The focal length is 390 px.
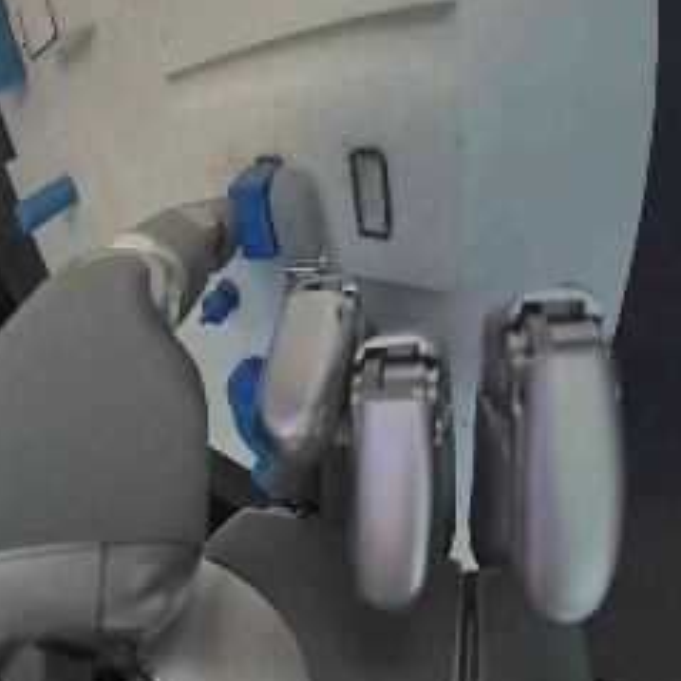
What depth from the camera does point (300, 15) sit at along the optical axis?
0.306ft

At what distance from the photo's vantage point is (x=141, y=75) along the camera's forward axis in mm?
133

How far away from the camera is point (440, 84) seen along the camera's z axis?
93 mm

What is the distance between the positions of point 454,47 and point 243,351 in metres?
0.171

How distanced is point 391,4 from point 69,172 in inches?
7.90

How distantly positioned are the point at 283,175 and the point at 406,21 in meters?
0.053

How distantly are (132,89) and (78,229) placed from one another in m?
0.113

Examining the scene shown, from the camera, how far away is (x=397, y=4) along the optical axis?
0.273 ft

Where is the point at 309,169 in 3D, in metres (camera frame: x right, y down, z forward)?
(-0.009, -0.044, 0.121)

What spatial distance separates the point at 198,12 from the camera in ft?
0.338

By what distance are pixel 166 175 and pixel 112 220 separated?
6.7 centimetres

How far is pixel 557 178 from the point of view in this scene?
0.317 feet

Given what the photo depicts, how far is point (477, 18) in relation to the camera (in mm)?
83

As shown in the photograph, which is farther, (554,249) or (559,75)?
(554,249)

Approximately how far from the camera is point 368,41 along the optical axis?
9.7 cm

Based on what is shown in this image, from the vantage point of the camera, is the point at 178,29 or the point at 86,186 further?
the point at 86,186

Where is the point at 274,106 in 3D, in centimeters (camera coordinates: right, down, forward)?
(-1.9, -5.9, 11.3)

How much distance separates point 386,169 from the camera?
0.110 meters

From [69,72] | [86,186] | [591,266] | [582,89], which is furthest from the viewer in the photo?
[86,186]

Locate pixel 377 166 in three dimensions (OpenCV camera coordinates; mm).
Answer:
(12, -40, 110)

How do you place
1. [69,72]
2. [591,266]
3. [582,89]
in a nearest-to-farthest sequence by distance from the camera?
[582,89], [591,266], [69,72]

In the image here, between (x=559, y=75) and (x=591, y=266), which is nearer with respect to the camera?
(x=559, y=75)

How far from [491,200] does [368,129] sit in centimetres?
4.0
